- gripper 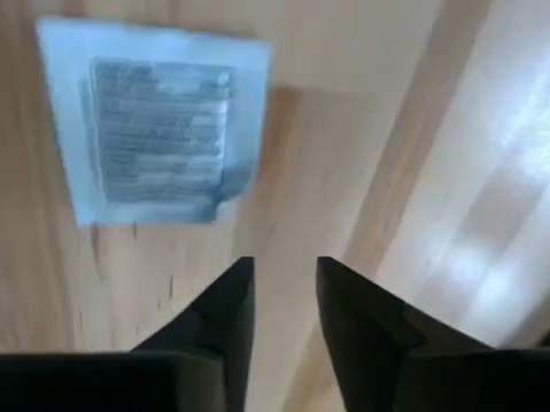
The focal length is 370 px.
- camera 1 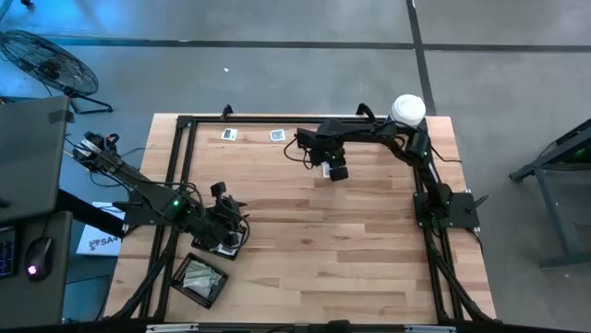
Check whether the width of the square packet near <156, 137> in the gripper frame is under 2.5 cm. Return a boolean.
False
